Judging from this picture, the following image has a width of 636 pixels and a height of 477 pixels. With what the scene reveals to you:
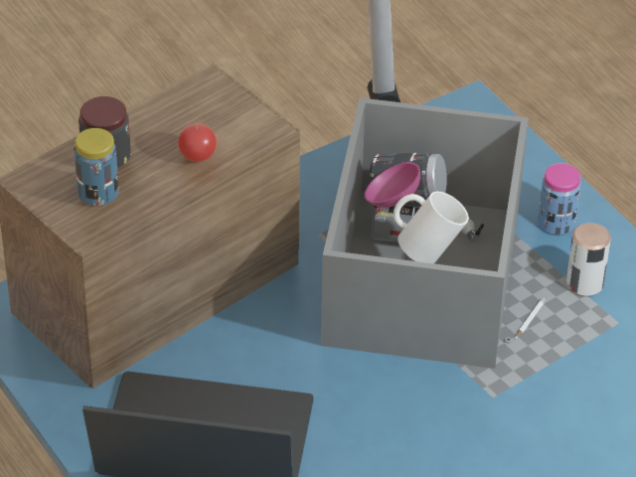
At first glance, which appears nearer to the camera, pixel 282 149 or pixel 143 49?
pixel 282 149

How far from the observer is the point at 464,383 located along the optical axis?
377.8 cm

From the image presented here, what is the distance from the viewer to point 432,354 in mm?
3803

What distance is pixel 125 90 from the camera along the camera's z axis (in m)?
5.583

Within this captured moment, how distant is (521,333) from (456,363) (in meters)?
0.133

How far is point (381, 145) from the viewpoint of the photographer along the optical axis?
13.178ft

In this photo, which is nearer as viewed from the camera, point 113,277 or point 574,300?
point 113,277

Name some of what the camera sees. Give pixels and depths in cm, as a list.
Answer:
- mug [430,226]: 376.7 cm
- jar [95,167]: 355.3 cm

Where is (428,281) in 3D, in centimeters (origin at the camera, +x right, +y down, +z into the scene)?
(18.2, 7.1, 368.3)

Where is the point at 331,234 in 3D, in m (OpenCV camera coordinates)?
(0.022, -0.007, 3.716)

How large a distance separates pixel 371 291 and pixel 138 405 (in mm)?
430

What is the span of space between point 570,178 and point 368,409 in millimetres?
585

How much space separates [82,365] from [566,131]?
6.821 feet

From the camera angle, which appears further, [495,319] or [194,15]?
[194,15]

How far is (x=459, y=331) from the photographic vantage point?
3.753 m

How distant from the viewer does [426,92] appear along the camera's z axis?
18.350 feet

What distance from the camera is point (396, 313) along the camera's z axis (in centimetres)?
374.8

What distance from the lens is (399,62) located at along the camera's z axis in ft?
18.625
